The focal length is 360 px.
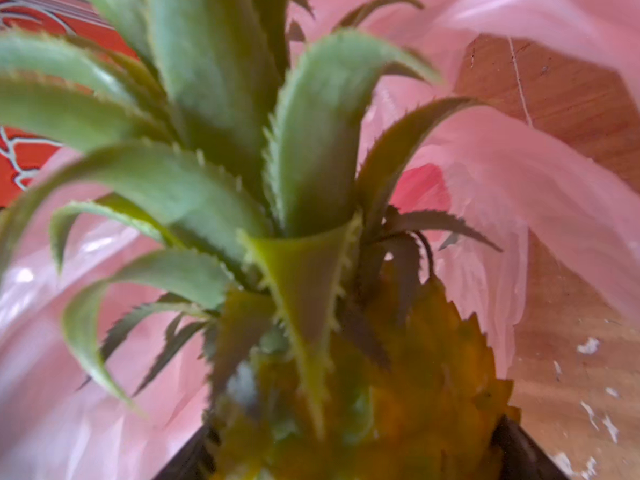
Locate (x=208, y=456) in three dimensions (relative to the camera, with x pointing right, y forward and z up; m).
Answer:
(-0.025, 0.089, -0.047)

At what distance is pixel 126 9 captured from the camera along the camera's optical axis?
0.221 ft

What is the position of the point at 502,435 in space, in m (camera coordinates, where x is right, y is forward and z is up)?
(0.044, 0.082, -0.044)

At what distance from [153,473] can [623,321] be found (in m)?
0.310

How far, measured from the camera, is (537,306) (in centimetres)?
18.4

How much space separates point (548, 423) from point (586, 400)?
25 mm

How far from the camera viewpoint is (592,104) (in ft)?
0.522

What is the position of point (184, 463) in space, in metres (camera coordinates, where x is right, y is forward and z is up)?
(-0.029, 0.082, -0.045)

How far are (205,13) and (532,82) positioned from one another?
18.7cm

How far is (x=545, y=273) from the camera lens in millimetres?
180

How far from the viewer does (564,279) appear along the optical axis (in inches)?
6.79

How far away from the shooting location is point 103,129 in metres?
0.072

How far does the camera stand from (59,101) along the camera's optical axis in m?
0.069

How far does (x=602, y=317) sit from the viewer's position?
0.519 ft

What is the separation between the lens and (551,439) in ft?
0.585
